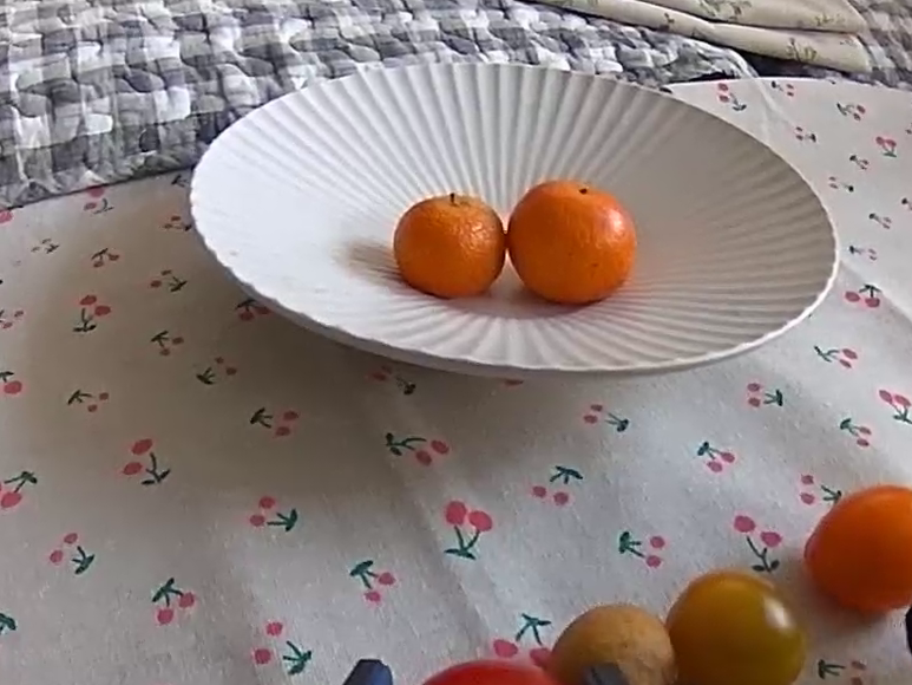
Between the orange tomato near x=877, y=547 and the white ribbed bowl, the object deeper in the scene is the white ribbed bowl.
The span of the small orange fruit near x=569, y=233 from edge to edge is 4.1 centimeters.
